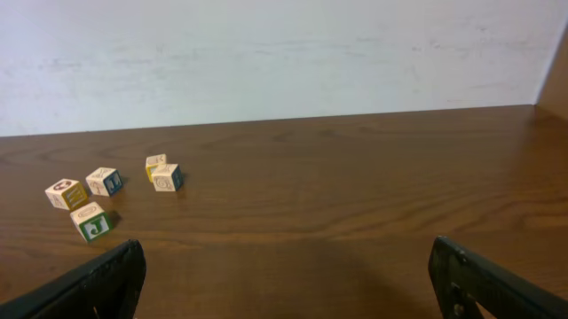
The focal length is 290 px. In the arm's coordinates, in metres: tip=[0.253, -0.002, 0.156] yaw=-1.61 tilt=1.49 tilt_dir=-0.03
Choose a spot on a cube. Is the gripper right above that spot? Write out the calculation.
Cube: at (66, 193)
Going straight down, the gripper lands: below the image
Gap right in the image ≈ -0.299 m
Gap up in the image ≈ 0.237 m
Image right, in the arm's axes = (cos(yaw), sin(yaw)) = (cos(-1.61), sin(-1.61)) = (-0.039, -0.999)
Image up, in the arm's axes = (-sin(yaw), cos(yaw)) = (0.999, -0.039)
Move = gap right × image right + gap up × image up = -0.299 × (-0.039, -0.999) + 0.237 × (0.999, -0.039) = (0.248, 0.289) m
Target = tip + move = (0.253, -0.002) + (0.248, 0.289) = (0.501, 0.287) m
Length of the move = √(0.248² + 0.289²) = 0.381 m
Lined up (within 0.02 m)? 0.381 ≥ 0.02, so no
